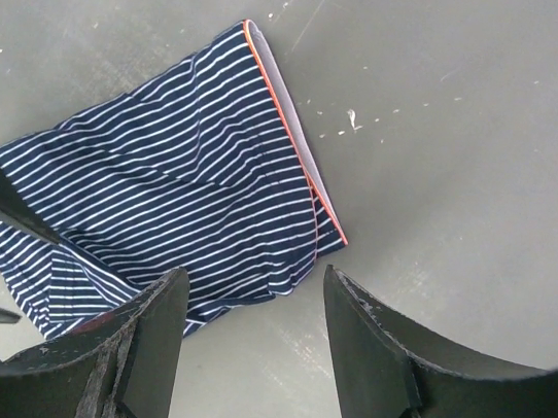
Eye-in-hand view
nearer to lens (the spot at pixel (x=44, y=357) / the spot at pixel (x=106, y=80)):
the spot at pixel (x=44, y=357)
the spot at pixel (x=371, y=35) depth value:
9.7 inches
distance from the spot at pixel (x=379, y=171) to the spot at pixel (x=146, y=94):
6.1 inches
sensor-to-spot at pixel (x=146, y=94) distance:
10.2 inches
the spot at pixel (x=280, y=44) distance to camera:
10.1 inches
